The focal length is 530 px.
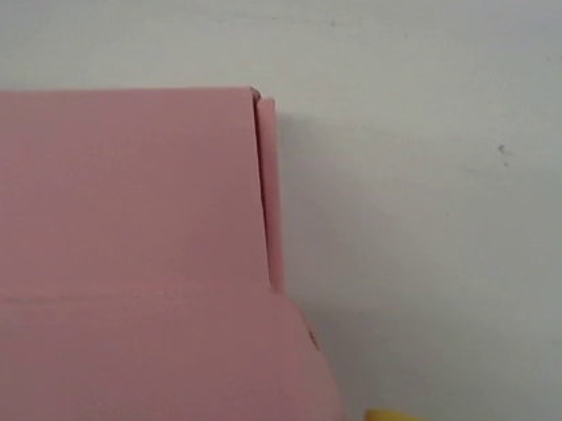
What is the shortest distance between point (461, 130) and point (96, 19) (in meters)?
0.165

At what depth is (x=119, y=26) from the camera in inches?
9.25

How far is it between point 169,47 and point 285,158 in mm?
76

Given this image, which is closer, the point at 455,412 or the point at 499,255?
the point at 455,412

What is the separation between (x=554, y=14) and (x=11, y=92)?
0.246 m

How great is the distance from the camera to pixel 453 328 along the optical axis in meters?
0.168

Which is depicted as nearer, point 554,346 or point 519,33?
point 554,346

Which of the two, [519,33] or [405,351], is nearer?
[405,351]

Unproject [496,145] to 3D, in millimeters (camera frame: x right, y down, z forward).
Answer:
(85, -26, 210)

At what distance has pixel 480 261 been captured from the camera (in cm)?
18.2

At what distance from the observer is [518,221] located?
0.627 feet

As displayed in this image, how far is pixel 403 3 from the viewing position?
25.3 cm

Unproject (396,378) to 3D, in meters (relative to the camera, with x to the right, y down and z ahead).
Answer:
(0.035, 0.051, 0.158)

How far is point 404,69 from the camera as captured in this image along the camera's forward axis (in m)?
0.229

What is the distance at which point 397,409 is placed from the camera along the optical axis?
0.504 feet

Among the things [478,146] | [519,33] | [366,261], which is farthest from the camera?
[519,33]

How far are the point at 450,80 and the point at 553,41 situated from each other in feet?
0.194

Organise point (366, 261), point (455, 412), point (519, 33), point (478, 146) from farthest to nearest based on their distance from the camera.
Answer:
point (519, 33) → point (478, 146) → point (366, 261) → point (455, 412)

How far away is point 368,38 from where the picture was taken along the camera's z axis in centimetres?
23.9

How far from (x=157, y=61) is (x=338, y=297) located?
12.7 centimetres

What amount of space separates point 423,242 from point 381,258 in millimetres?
17

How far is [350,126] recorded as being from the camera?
0.211 metres

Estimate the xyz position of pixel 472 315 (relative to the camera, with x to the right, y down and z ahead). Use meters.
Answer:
(0.062, 0.034, 0.171)
